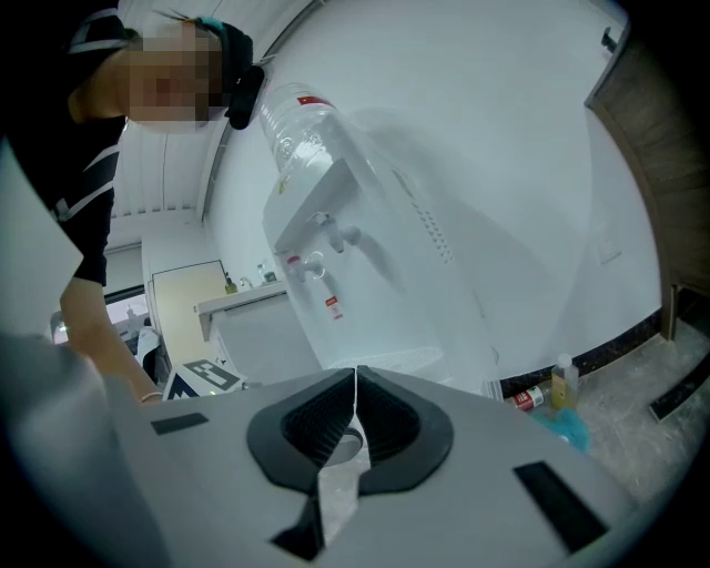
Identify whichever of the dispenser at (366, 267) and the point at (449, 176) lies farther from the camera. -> The point at (449, 176), by depth.
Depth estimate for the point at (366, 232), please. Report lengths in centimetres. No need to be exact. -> Its depth is about 25cm.
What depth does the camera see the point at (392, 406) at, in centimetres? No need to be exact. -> 7cm or so.
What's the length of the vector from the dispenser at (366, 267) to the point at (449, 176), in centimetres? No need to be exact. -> Straight line: 41cm.
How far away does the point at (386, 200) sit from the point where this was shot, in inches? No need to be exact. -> Estimated at 7in.
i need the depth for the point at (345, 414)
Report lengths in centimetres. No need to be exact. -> Maybe 9cm.
